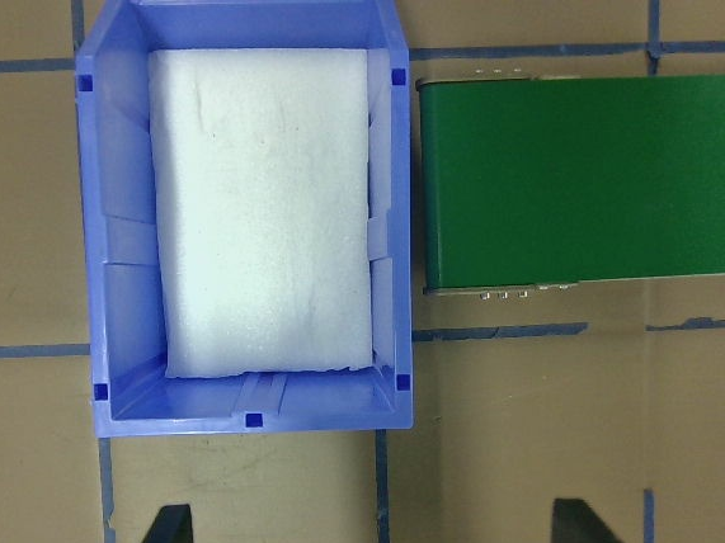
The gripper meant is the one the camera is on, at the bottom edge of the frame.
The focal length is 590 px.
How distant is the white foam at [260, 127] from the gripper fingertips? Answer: That's about 14.6 inches.
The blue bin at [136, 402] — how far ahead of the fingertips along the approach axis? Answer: 9.6 inches more.
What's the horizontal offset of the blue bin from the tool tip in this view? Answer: Looks like 5.6 inches left.
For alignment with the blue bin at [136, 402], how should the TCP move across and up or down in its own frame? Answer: Move the gripper 5.6 inches left and 1.4 inches down.
